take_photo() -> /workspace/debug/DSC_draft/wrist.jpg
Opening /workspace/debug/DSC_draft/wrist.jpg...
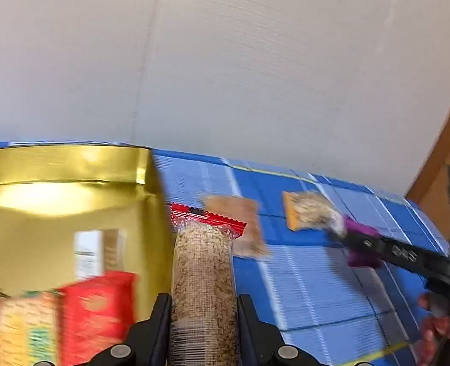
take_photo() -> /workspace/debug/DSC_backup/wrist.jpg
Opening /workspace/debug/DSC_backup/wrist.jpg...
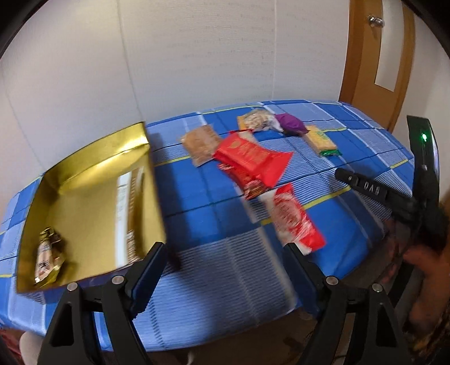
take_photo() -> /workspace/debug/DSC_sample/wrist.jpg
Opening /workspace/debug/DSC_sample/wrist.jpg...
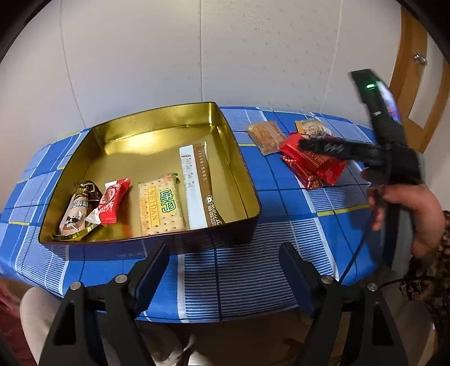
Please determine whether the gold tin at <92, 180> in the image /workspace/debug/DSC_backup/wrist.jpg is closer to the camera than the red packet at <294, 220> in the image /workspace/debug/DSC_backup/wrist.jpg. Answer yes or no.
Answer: No
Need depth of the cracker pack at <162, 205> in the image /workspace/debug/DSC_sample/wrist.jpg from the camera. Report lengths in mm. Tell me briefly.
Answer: Around 187mm.
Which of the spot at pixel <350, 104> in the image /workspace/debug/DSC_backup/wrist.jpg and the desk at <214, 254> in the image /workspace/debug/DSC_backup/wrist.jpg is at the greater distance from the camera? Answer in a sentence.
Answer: The spot at pixel <350, 104> in the image /workspace/debug/DSC_backup/wrist.jpg is deeper.
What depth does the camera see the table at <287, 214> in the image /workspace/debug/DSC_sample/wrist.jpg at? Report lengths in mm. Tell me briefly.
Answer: 211mm, roughly.
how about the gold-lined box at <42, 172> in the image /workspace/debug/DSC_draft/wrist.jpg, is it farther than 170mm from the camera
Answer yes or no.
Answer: Yes
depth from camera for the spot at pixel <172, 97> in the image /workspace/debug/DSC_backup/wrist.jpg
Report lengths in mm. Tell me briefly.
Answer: Maybe 408mm.
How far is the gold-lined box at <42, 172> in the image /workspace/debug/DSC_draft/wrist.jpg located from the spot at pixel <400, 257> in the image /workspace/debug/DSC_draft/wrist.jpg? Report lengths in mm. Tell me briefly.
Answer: Roughly 375mm.
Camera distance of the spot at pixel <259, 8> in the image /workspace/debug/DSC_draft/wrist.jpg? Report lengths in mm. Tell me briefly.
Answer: Around 345mm.
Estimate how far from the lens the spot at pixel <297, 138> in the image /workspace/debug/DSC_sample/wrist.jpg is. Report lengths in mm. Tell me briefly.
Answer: 265mm from the camera.
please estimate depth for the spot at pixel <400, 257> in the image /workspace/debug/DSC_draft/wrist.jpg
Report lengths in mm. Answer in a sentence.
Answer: It's about 169mm away.
